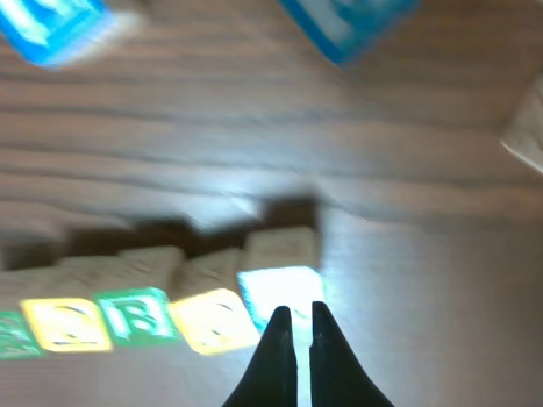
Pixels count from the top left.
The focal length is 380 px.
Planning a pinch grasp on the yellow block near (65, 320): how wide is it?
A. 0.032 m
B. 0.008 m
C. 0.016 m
A
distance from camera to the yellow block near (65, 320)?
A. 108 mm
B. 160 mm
B
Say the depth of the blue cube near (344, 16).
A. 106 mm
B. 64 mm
A
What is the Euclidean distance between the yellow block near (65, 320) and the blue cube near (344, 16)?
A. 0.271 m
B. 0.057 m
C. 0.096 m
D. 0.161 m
D
